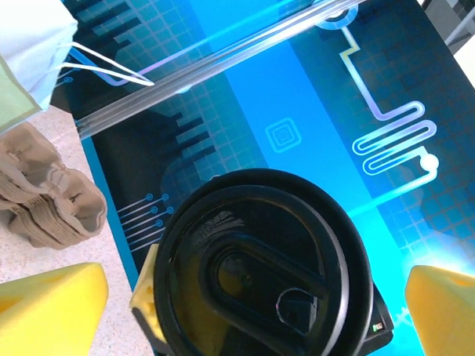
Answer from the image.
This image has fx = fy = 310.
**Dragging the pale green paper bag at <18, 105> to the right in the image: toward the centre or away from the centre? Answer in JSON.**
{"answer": "toward the centre"}

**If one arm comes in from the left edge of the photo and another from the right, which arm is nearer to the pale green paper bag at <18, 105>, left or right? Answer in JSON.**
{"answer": "left"}

